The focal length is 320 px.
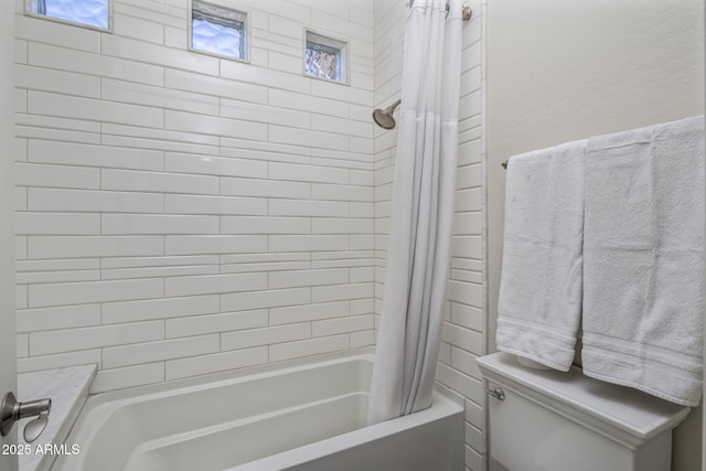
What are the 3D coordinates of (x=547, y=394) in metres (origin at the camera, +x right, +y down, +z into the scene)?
(0.55, 0.45, 0.91)

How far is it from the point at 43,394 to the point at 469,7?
2.24m

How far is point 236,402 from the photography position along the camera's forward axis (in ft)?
5.33

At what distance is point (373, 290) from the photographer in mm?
2006

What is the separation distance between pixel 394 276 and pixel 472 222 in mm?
403

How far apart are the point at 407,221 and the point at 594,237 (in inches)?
23.5

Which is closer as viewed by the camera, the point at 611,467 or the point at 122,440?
the point at 611,467

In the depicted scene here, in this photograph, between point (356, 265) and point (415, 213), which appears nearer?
point (415, 213)

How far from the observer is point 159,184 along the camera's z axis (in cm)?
150

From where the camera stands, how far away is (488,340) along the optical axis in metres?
1.28

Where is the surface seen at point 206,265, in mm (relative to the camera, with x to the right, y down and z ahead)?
(-720, 147, 1591)

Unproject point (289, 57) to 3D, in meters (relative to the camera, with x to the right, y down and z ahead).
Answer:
(-0.35, -0.97, 1.77)

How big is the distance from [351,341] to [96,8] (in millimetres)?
2072

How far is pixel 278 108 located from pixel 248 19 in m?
0.46

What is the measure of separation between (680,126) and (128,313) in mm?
1986

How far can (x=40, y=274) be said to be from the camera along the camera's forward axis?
52.1 inches

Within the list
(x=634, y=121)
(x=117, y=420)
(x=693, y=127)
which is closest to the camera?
(x=693, y=127)

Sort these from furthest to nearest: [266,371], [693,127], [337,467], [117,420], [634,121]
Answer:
1. [266,371]
2. [117,420]
3. [337,467]
4. [634,121]
5. [693,127]

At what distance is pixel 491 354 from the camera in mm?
1183

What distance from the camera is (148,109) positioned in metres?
1.48

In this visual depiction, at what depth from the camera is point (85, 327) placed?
1.39m

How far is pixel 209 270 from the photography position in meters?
1.60

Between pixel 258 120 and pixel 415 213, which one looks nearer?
pixel 415 213
